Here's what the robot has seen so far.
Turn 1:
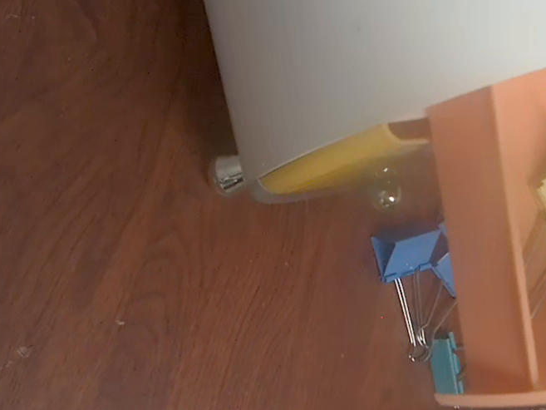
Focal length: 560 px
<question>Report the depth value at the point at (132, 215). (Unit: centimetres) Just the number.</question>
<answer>31.5</answer>
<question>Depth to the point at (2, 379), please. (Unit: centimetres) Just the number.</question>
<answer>27.4</answer>
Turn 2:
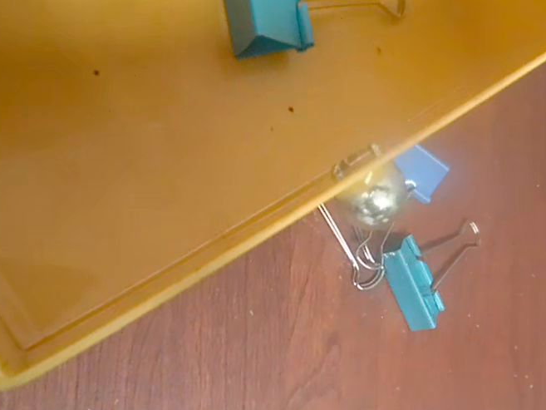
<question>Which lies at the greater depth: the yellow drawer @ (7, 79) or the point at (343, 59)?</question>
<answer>point at (343, 59)</answer>
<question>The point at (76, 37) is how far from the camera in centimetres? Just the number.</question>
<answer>18.7</answer>
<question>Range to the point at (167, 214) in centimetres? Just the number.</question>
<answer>18.6</answer>
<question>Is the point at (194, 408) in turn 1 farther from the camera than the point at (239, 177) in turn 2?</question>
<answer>yes</answer>
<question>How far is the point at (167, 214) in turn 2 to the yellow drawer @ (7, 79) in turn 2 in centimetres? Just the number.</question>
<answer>5.6</answer>
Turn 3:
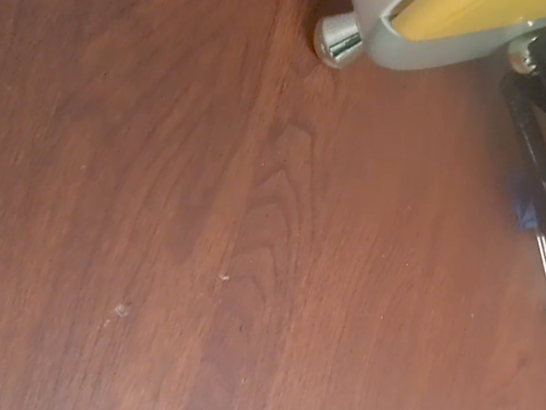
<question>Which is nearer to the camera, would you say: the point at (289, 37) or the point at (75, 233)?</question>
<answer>point at (75, 233)</answer>
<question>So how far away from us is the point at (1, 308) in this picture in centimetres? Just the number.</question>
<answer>22.9</answer>
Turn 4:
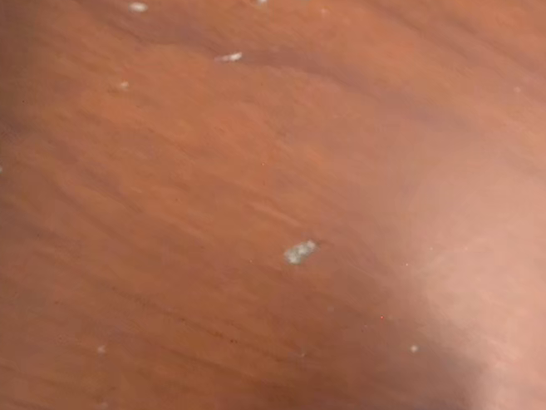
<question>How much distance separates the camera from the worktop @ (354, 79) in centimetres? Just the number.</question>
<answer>11.4</answer>
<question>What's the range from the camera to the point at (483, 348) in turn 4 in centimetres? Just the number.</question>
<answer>11.9</answer>
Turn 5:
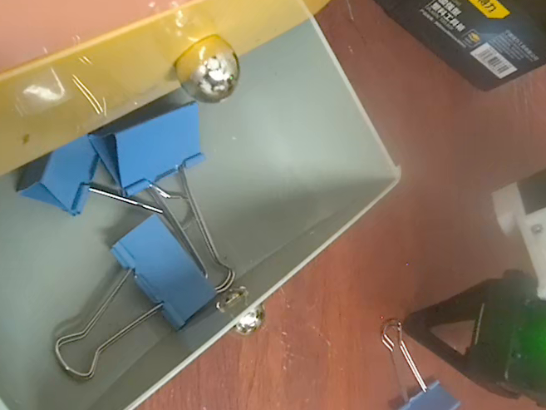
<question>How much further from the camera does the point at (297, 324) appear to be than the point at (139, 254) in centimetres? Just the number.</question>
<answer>7.7</answer>
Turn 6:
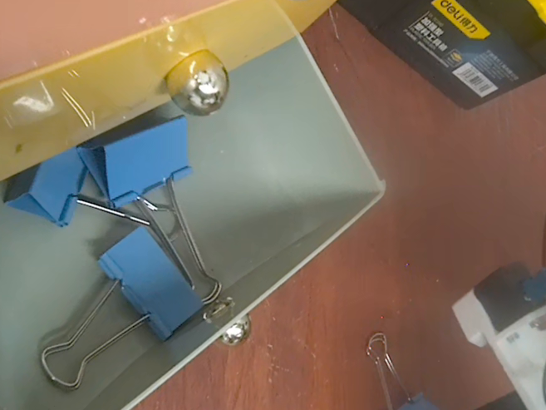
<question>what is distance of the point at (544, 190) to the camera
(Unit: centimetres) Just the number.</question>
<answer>58.9</answer>
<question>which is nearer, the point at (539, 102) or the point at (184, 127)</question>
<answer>point at (184, 127)</answer>
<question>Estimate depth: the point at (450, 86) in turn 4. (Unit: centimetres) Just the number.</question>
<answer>11.3</answer>
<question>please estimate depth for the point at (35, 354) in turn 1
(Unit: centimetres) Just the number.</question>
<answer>28.2</answer>
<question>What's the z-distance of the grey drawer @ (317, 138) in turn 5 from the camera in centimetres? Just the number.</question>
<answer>32.8</answer>
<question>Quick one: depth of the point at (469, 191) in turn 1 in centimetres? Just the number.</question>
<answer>18.0</answer>
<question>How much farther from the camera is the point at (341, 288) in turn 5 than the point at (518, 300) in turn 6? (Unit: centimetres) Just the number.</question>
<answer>6.5</answer>
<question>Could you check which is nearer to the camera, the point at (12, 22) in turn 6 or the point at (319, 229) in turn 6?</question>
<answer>point at (12, 22) in turn 6</answer>
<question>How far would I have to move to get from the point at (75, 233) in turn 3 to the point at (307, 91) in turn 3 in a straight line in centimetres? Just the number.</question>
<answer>12.2</answer>
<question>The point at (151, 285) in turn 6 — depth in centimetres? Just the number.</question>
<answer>29.9</answer>
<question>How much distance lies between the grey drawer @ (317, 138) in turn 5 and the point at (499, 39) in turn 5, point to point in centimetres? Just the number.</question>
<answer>21.4</answer>
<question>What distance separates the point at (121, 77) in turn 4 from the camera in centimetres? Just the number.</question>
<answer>11.5</answer>
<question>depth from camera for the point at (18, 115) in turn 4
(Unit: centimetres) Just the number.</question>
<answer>11.6</answer>
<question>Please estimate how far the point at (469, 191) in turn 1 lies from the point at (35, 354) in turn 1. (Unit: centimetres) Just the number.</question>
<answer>21.5</answer>
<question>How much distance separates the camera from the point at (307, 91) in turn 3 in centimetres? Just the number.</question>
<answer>28.1</answer>
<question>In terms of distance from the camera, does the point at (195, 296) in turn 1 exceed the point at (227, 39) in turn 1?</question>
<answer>yes</answer>
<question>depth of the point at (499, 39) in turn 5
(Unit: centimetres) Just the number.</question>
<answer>44.0</answer>
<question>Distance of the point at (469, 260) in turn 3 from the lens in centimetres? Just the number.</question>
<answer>31.3</answer>
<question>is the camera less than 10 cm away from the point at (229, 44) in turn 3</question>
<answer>no</answer>
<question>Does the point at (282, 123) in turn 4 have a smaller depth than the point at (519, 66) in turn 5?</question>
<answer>yes</answer>
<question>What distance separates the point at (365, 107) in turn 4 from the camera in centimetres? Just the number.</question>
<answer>11.4</answer>
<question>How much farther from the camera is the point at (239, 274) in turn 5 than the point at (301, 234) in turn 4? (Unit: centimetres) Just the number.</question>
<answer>21.0</answer>
